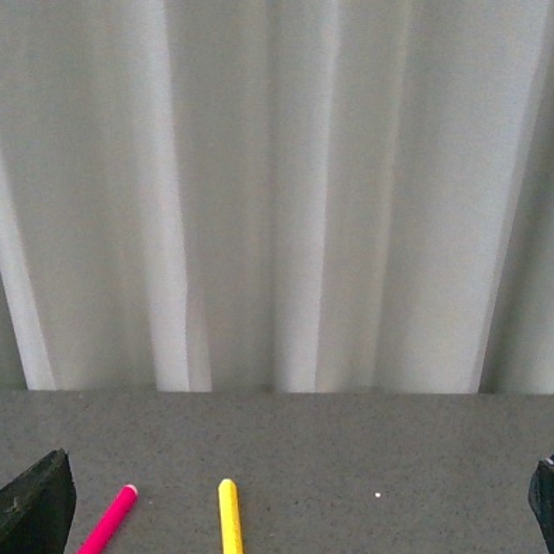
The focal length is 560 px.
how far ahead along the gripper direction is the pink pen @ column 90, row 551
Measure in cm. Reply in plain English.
Moving straight along its axis, the tool tip reaches the level of the pink pen @ column 90, row 551 after 21.9 centimeters.

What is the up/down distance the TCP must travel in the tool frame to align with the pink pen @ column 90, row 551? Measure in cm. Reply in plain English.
In the gripper's frame, the pink pen @ column 90, row 551 sits relative to its pointing line, up or down, at 28.9 centimeters down.

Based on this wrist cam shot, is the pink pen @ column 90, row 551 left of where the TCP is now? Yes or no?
Yes.

